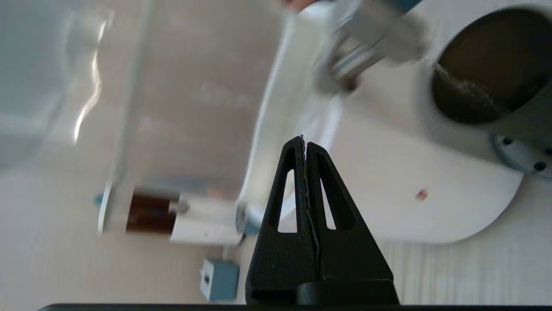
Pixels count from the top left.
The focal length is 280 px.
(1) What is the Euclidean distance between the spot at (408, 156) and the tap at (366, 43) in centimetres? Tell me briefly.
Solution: Estimated: 10.1 cm.
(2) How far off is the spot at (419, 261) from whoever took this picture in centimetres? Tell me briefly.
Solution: About 37.3 cm from the camera.
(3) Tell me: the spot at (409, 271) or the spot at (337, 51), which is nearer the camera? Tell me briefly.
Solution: The spot at (337, 51), I think.
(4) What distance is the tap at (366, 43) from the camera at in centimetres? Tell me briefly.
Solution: About 17.9 cm from the camera.
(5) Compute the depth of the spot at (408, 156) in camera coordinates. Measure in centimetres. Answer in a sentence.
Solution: That's 22.8 cm.
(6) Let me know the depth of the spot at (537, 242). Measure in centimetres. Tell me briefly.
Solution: 26.5 cm from the camera.
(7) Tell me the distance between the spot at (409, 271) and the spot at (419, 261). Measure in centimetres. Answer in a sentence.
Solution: I'd say 2.3 cm.
